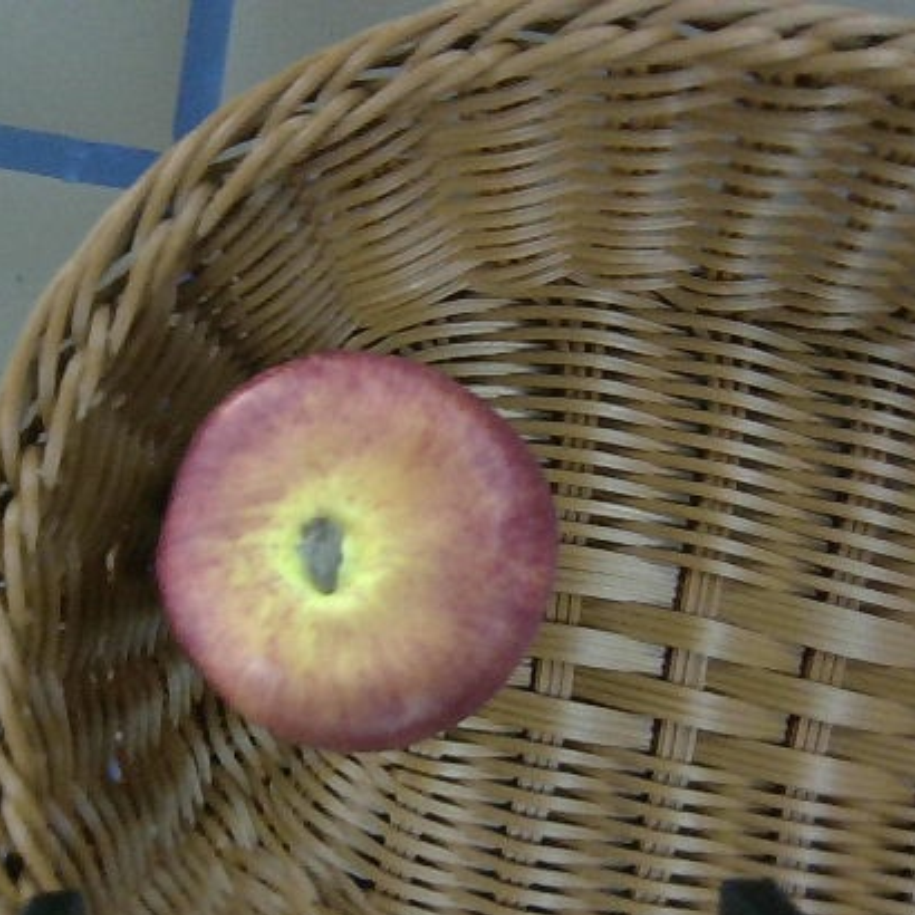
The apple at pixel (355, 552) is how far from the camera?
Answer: Approximately 169 millimeters.
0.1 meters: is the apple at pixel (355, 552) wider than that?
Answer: No.
